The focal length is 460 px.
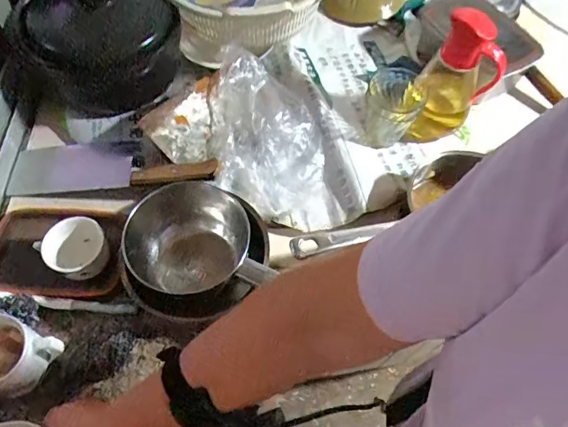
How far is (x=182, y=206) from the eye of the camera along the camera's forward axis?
23.53 inches

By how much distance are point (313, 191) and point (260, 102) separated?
15.5 cm

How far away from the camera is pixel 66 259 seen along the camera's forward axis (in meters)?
0.598

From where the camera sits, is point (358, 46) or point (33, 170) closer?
point (33, 170)

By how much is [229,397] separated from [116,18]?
0.539 metres

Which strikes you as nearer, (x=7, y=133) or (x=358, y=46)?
(x=7, y=133)

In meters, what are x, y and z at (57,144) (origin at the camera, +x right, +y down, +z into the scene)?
(-0.338, -0.103, 0.690)

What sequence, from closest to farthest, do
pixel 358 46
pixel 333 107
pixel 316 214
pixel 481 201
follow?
pixel 481 201, pixel 316 214, pixel 333 107, pixel 358 46

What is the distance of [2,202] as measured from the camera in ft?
2.099

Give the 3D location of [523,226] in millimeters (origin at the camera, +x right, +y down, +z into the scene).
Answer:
(101, 6, 196)

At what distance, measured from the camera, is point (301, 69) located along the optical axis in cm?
75.7

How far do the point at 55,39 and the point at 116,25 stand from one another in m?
0.091

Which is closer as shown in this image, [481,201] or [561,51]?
[481,201]

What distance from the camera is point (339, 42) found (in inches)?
32.39

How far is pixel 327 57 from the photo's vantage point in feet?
2.657

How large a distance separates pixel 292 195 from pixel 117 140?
0.283 meters

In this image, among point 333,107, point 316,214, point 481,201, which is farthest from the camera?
point 333,107

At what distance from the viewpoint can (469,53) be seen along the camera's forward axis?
596 millimetres

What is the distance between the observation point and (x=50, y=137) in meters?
0.689

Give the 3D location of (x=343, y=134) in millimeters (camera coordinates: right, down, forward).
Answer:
(88, -115, 678)

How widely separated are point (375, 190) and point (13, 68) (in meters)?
0.542

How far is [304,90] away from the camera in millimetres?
702

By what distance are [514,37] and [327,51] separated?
11.59 inches
